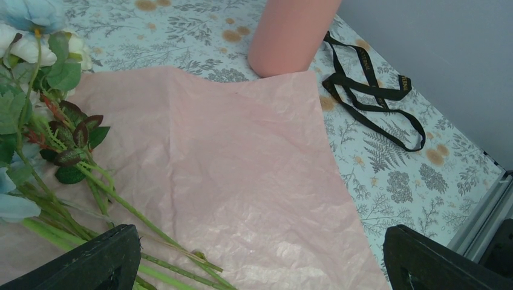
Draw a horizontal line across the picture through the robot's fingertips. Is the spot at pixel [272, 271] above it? No.
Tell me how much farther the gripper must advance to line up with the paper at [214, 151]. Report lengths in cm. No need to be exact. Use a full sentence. Moving straight along its axis, the tool tip reaches the level of the paper at [214, 151] after 27 cm.
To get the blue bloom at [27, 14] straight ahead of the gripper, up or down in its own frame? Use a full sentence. For pointing at the blue bloom at [27, 14], the required vertical shift in gripper coordinates is up.
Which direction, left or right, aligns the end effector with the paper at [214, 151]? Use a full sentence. To bring the tool in line with the paper at [214, 151], nudge it left.
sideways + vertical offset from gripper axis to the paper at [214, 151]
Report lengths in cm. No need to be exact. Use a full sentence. The alignment correction needed for the paper at [214, 151] in the tool frame is 7 cm to the left and 10 cm down.
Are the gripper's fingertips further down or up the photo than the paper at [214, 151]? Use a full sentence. The gripper's fingertips are further down in the photo.
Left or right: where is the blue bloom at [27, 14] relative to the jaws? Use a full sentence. The blue bloom at [27, 14] is positioned to the gripper's left.
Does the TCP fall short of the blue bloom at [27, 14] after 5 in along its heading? yes
